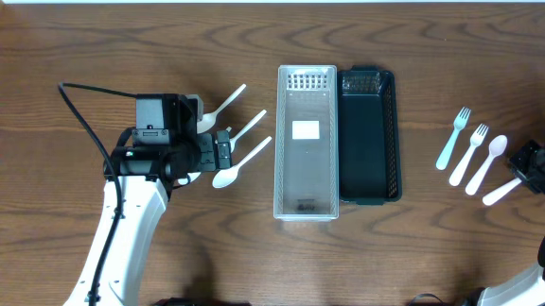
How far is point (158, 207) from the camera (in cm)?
52.9
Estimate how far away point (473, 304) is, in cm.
70.2
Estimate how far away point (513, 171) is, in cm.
85.0
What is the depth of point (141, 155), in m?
0.543
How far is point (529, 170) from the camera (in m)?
0.809
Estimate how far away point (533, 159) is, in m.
0.786
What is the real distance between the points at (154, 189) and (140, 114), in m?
0.130
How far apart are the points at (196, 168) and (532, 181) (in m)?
0.623
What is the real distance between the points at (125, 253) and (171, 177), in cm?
12.9
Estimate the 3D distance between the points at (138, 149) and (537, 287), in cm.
53.0
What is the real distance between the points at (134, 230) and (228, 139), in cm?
28.7
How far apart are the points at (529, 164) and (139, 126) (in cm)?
68.2
